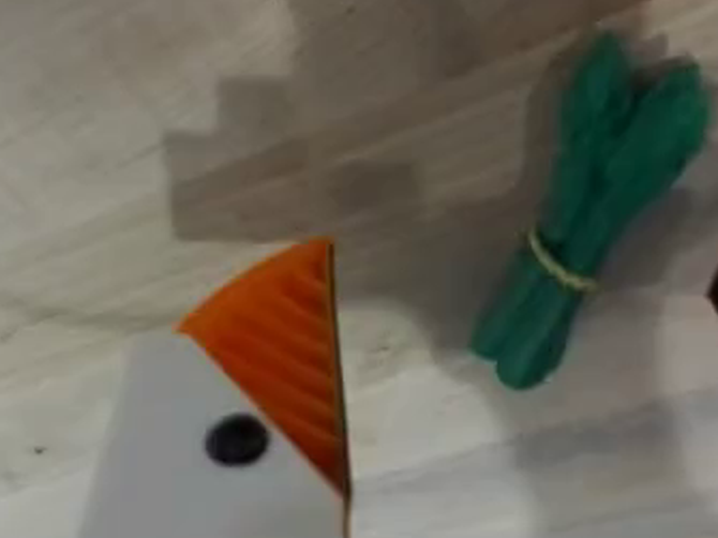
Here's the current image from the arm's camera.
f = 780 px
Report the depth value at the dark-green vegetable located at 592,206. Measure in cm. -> It's about 21.4 cm away.
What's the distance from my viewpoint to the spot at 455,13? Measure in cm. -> It's roughly 19.7 cm from the lens.
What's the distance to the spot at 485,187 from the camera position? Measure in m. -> 0.222 m, roughly.
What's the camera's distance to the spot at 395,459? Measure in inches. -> Close to 11.1 in.
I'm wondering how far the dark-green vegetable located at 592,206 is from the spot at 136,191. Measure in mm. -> About 129 mm, straight-line.
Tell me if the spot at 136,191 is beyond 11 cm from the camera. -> yes
